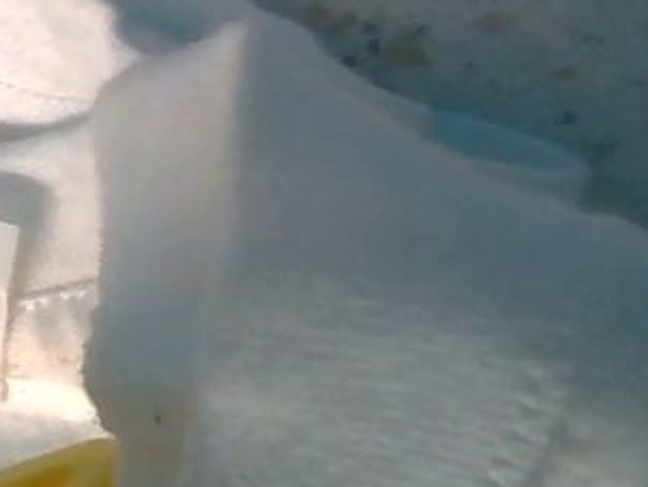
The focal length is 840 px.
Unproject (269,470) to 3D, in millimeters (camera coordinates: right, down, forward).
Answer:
(-4, 16, 63)

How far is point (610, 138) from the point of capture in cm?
8.3

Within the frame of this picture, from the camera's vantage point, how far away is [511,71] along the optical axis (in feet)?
0.279

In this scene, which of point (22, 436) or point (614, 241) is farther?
point (22, 436)

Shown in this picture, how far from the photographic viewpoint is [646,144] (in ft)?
0.269

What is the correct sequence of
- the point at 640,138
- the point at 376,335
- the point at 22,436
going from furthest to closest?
the point at 22,436, the point at 640,138, the point at 376,335

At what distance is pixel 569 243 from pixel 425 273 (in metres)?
0.012

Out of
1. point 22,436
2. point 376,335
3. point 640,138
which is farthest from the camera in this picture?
point 22,436

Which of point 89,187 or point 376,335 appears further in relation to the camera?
point 89,187

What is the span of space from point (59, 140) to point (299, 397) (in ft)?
0.163

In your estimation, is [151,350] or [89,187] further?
[89,187]

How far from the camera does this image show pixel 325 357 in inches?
2.44

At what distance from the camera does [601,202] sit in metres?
0.085

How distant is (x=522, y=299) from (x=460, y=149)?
1.16 inches

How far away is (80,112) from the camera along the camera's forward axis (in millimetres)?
97

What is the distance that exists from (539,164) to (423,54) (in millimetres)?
17

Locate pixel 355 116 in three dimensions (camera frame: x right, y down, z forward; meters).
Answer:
(0.003, -0.011, 0.070)

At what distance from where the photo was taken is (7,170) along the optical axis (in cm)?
9.7

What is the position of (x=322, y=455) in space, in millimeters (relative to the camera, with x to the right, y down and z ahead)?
(0, 15, 62)

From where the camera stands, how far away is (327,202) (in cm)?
6.4

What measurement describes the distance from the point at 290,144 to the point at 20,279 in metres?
0.047

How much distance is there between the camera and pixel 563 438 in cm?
6.1
